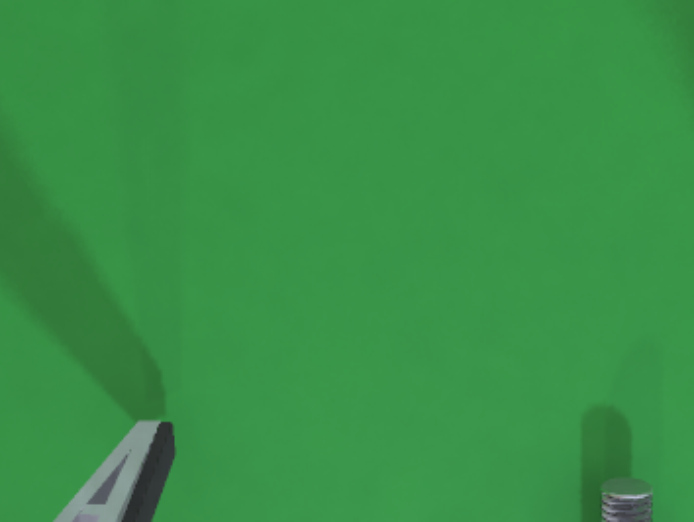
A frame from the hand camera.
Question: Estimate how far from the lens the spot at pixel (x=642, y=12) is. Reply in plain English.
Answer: Roughly 6.8 in.

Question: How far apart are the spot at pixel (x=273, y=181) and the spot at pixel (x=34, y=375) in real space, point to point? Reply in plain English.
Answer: Close to 1.7 in.

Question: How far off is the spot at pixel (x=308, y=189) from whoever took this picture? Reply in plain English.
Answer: Its depth is about 6.9 in.

